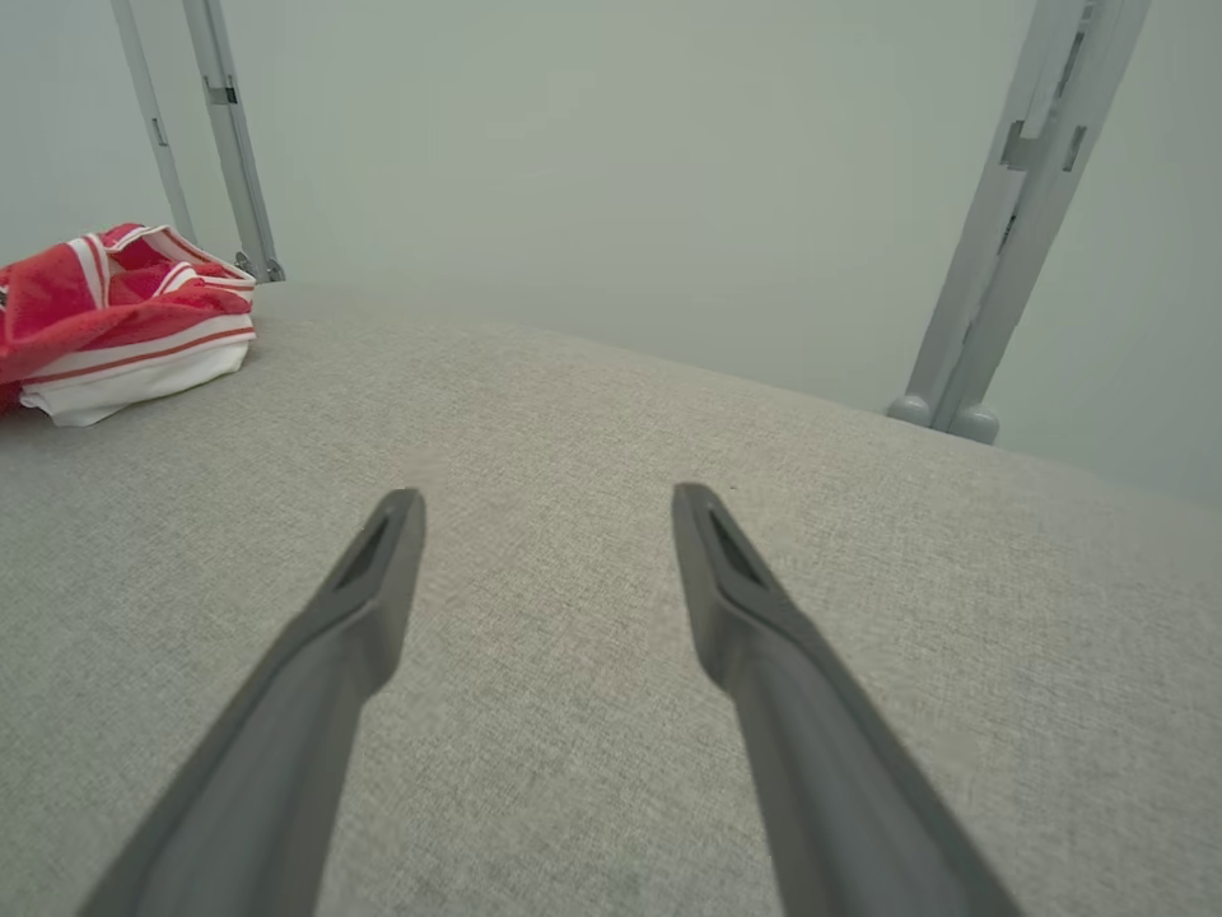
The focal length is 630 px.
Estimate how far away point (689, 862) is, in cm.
16.4
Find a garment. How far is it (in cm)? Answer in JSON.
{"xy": [43, 331], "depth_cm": 30.2}
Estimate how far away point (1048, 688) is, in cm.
20.2
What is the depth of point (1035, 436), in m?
0.615
